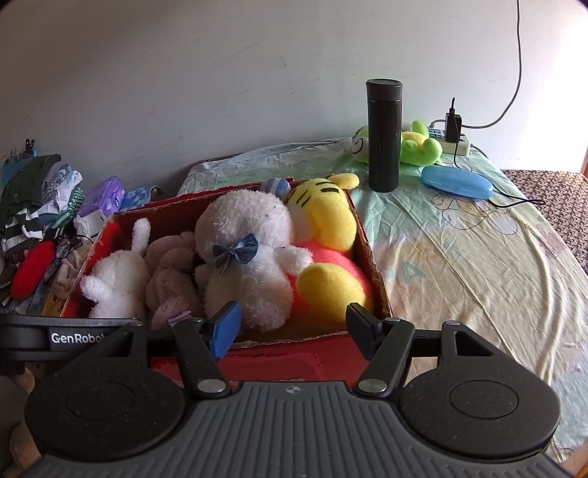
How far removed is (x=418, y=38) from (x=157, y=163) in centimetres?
79.9

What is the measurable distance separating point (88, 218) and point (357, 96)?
0.722m

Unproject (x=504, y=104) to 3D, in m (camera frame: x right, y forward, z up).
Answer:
(0.679, 0.609, 0.435)

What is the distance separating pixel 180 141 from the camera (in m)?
0.670

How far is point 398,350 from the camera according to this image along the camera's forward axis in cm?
7.1

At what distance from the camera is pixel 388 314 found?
0.168m

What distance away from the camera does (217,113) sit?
0.631 metres

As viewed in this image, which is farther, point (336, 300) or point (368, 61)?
point (368, 61)

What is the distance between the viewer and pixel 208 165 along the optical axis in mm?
664

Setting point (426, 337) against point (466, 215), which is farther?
point (466, 215)

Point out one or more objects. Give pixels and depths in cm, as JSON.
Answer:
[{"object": "blue bow", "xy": [250, 250], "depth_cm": 19.7}, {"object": "bedsheet", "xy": [459, 257], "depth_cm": 36.1}, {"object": "blue case", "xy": [456, 182], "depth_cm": 46.2}, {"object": "yellow tiger", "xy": [323, 217], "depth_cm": 22.3}, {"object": "pinkish bear", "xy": [169, 276], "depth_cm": 22.3}, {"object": "red cardboard box", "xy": [368, 257], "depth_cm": 21.1}]

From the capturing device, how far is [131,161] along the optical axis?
686 millimetres

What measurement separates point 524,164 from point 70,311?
4.287 ft

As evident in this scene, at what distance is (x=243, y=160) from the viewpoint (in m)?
0.649

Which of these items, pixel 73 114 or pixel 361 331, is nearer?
pixel 361 331

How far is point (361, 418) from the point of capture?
4.6cm

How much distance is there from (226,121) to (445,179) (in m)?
0.539

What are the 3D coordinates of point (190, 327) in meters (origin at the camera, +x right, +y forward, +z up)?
(-0.036, 0.087, -0.031)
